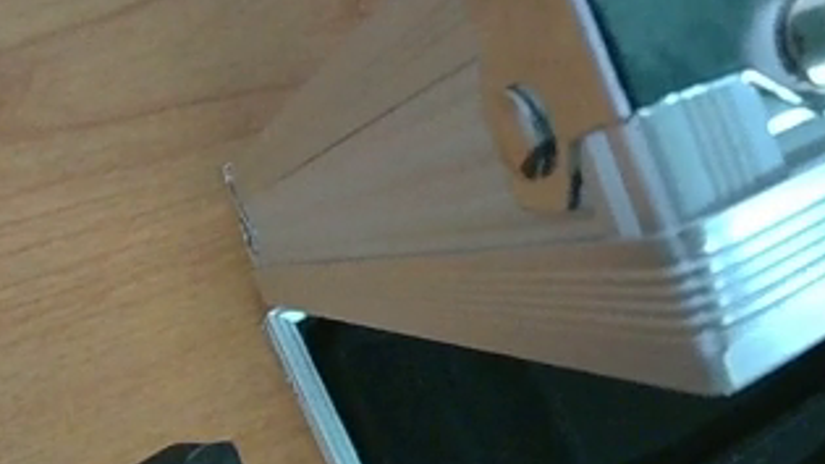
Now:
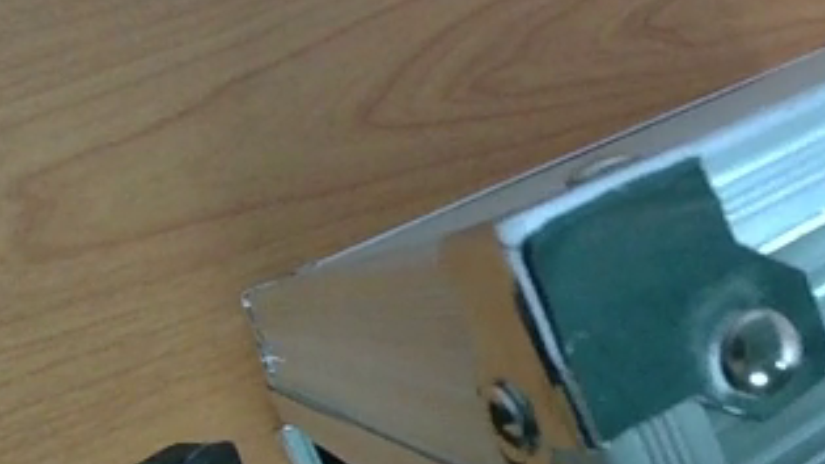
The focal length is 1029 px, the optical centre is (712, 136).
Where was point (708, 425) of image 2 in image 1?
[762, 110]
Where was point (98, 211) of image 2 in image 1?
[73, 90]
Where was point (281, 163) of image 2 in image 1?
[267, 49]
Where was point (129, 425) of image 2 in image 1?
[107, 312]
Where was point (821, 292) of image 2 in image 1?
out of view
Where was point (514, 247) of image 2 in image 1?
out of view
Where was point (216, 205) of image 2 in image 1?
[198, 90]
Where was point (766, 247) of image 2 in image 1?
out of view
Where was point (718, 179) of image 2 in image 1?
out of view
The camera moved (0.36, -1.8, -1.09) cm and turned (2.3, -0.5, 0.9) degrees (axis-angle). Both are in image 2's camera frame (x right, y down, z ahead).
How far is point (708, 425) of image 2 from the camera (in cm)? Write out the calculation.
Match in image 1: (762, 110)
Lens distortion: small
With the camera's turn undone = (762, 110) rotated by (-2.3, 0.5, -0.9) degrees = (771, 150)
Disparity in y = 150 - 425 = -275 px
Pixels from centre = 150 - 136 = 14 px
Depth = (focal length * move down - pixels from centre * move ahead) / disparity = (1029 * (-1.8) - 14 * (-1.09)) / (-275) = (-1852.2 - (-15.26)) / (-275) = -1836.94 / (-275) = 6.7 cm
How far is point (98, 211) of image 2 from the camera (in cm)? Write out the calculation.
Match in image 1: (73, 90)
Lens distortion: small
With the camera's turn undone = (73, 90) rotated by (-2.3, 0.5, -0.9) degrees = (86, 141)
Disparity in y = 141 - 211 = -70 px
Pixels from centre = 141 - 136 = 5 px
Depth = (focal length * move down - pixels from centre * move ahead) / disparity = (1029 * (-1.8) - 5 * (-1.09)) / (-70) = (-1852.2 - (-5.45)) / (-70) = -1846.75 / (-70) = 26.4 cm
